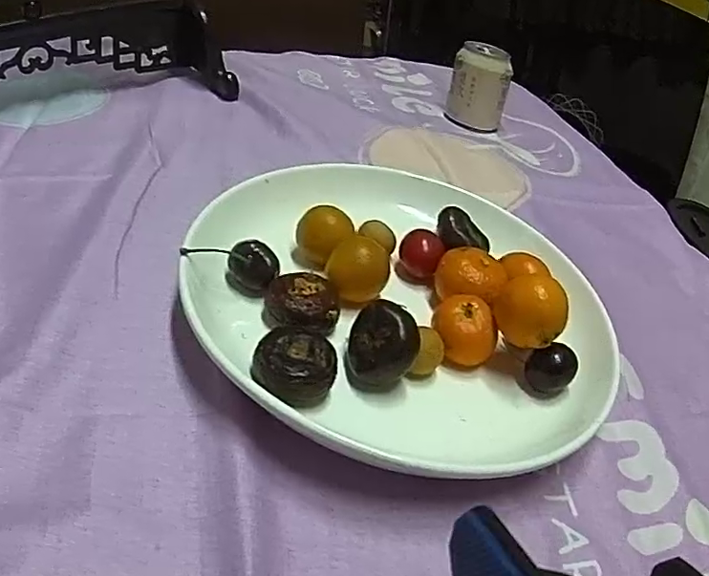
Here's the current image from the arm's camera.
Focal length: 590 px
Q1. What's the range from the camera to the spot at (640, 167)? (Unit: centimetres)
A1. Somewhere near 149.8 cm.

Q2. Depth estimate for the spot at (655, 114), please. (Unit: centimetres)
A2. 142.0 cm or so.

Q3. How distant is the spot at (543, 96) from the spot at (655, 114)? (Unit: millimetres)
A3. Roughly 387 mm.

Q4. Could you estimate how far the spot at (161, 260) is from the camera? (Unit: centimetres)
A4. Around 34.5 cm.

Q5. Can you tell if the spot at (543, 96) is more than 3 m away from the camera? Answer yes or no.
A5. no

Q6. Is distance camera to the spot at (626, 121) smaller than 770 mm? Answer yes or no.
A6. no

